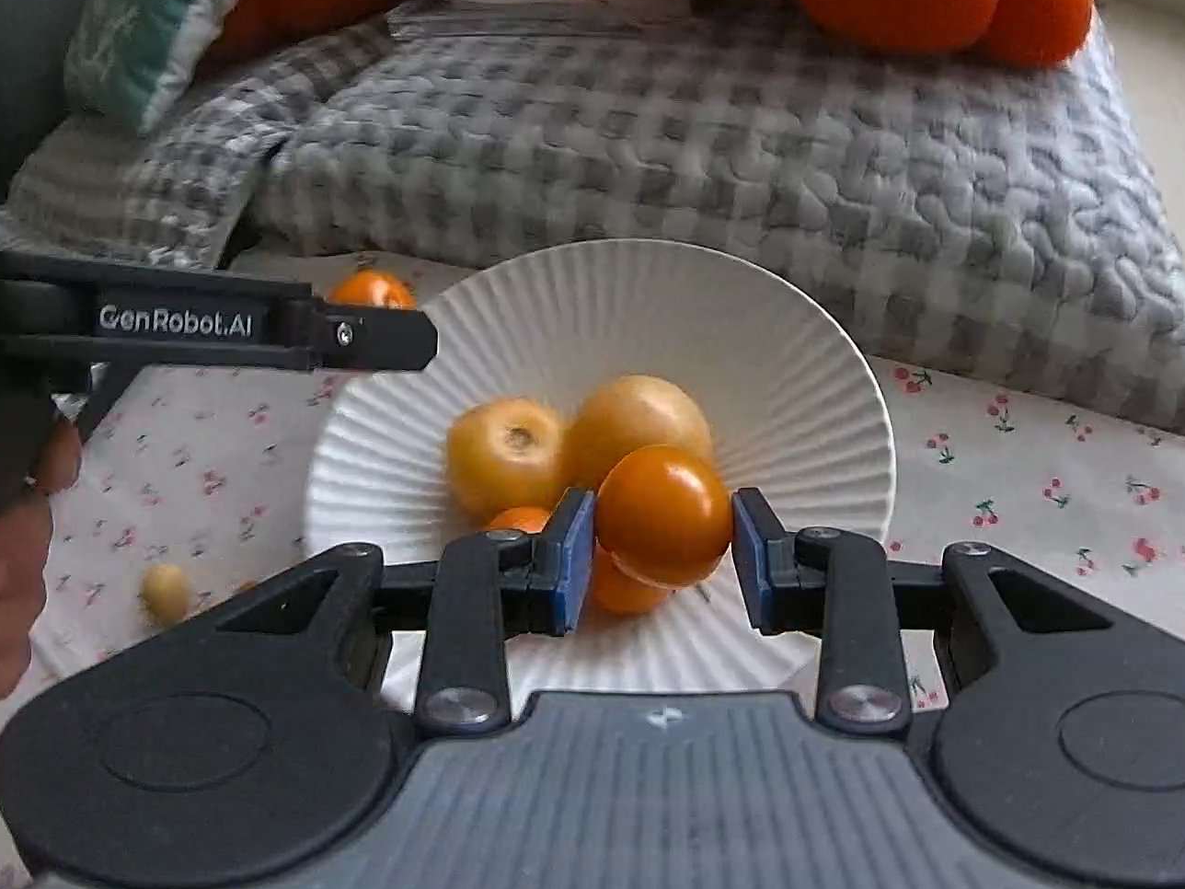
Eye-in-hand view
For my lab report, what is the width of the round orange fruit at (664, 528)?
Approximately 28 millimeters.

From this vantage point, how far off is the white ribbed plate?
290 millimeters from the camera.

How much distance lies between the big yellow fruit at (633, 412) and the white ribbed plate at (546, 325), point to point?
roughly 77 millimeters

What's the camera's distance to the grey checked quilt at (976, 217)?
I'd estimate 271 millimeters.

